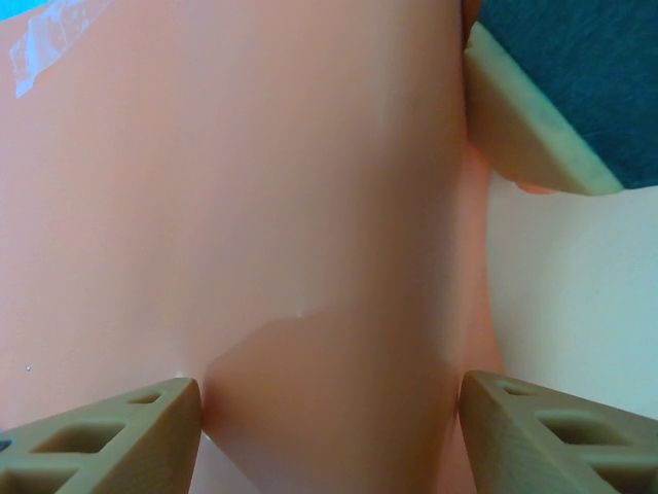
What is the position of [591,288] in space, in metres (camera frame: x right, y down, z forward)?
(0.074, 0.012, 0.110)

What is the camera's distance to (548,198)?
0.373ft

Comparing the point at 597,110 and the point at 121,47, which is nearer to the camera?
the point at 597,110

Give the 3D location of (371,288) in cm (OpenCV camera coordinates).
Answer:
(1.0, 1.0, 8.9)

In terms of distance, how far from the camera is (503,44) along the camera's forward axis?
0.068 meters

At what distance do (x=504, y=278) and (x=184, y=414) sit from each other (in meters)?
0.094

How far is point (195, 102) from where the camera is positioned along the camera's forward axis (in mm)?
103

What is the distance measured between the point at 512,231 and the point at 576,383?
4.6cm

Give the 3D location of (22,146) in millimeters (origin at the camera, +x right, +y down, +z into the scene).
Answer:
(-91, -29, 120)

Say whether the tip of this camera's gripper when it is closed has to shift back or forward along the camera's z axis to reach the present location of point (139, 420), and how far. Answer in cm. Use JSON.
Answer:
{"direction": "back", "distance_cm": 2.3}

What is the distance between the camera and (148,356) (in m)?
0.110

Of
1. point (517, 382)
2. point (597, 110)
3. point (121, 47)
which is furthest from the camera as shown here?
point (121, 47)

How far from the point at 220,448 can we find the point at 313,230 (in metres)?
0.057

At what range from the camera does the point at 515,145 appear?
79 millimetres

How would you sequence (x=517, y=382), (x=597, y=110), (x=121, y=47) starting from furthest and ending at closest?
(x=121, y=47), (x=517, y=382), (x=597, y=110)

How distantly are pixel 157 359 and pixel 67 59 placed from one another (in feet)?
0.296

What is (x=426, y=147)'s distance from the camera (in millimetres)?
89

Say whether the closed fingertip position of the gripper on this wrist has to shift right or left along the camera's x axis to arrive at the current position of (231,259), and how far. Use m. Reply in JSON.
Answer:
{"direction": "left", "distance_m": 0.024}

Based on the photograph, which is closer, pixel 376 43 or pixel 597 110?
pixel 597 110

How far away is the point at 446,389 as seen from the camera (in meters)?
0.094

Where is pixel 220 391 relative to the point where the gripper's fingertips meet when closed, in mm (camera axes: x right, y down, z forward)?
(-26, 1, 3)

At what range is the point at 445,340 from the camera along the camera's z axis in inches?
3.65

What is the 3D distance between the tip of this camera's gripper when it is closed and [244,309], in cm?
2.8

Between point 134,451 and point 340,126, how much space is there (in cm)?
7.3

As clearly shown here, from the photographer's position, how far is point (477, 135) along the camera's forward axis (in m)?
0.092

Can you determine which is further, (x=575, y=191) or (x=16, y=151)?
(x=16, y=151)
